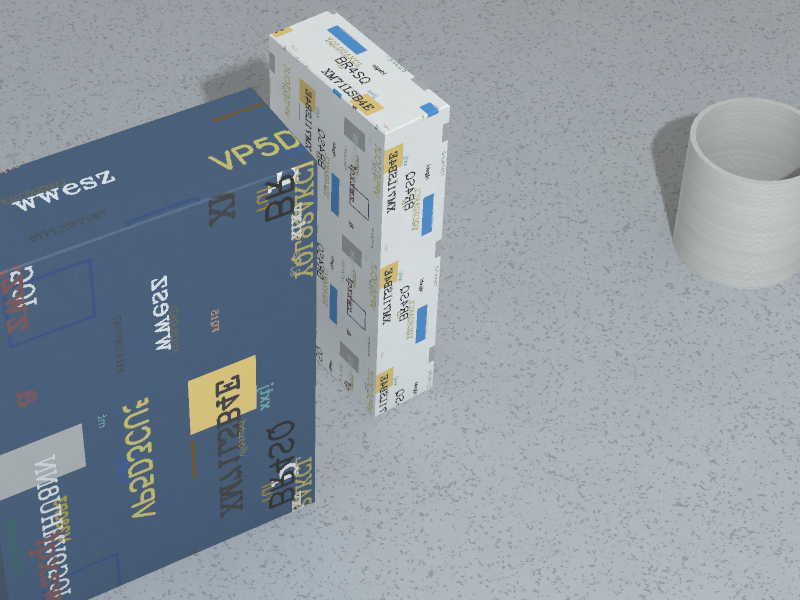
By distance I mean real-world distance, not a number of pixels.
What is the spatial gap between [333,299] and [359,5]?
34.3 cm

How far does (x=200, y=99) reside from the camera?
4.218 ft

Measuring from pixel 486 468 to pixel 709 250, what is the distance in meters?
0.196

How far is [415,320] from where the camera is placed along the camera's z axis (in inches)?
42.01

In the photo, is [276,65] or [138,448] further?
[276,65]

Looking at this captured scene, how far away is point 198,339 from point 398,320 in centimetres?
15.6

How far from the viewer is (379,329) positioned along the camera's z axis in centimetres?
105.2

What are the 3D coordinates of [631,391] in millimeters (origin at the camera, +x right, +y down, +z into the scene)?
(123, 49, 1116)

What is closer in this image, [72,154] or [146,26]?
[72,154]

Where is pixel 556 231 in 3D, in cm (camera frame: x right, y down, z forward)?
(9.0, -3.9, 120.8)

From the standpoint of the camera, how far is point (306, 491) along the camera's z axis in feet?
3.418

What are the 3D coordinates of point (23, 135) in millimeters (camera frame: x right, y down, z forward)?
(-225, -98, 1255)

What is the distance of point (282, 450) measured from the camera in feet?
3.316

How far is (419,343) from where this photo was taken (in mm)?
1081

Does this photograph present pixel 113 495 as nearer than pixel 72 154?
No

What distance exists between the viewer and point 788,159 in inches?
46.98

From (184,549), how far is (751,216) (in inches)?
14.21

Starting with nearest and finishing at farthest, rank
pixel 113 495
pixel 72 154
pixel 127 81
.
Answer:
pixel 72 154 → pixel 113 495 → pixel 127 81

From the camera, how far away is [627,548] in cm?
103.7

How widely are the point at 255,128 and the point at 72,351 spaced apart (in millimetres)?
125

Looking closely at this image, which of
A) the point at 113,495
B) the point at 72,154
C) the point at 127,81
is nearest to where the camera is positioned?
the point at 72,154

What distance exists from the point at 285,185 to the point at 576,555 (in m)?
0.259

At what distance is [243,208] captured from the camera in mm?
893
